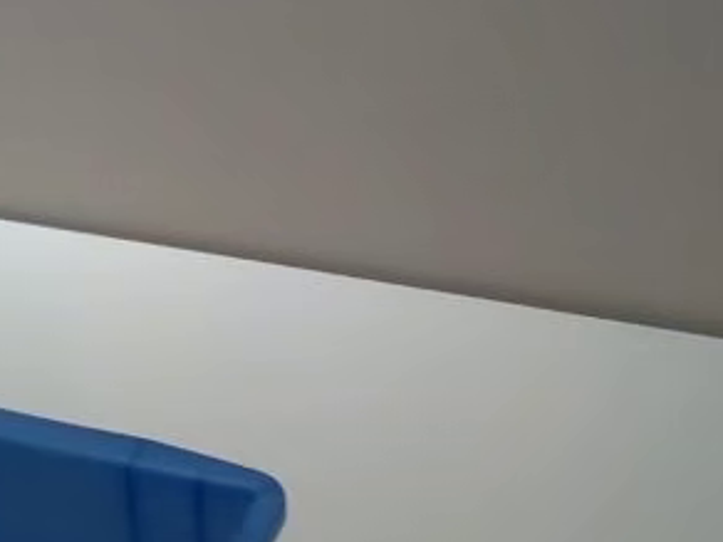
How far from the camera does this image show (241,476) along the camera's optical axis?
0.972 ft

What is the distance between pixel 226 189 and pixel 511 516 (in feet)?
0.86

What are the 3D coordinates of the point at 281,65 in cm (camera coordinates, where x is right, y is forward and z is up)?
(-4.3, 52.3, 10.8)

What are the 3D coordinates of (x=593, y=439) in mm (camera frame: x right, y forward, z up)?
(104, 438, -76)

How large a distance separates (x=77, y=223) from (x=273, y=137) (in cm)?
14.4

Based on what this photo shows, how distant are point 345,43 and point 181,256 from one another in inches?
6.11

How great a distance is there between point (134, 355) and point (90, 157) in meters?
0.15

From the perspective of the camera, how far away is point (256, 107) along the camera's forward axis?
537 mm

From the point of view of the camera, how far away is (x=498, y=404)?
1.500 feet

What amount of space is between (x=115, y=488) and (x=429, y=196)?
0.28 metres

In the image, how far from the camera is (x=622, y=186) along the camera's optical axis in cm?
50.6

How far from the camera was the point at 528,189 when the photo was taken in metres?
0.52

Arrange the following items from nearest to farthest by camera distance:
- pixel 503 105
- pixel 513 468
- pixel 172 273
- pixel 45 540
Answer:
pixel 45 540 < pixel 513 468 < pixel 503 105 < pixel 172 273

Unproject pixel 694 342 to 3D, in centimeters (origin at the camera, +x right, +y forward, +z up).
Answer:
(17.1, 50.8, -3.8)

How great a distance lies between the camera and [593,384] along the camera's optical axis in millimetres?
474

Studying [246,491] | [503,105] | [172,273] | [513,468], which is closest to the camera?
[246,491]

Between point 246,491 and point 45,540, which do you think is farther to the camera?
point 45,540

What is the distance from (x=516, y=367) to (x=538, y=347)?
0.02 meters

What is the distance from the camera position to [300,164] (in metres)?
0.55

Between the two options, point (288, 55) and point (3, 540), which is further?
point (288, 55)

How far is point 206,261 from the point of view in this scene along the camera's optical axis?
56.6 cm

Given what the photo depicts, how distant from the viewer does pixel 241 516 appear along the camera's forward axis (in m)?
0.30

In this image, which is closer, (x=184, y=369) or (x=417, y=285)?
(x=184, y=369)
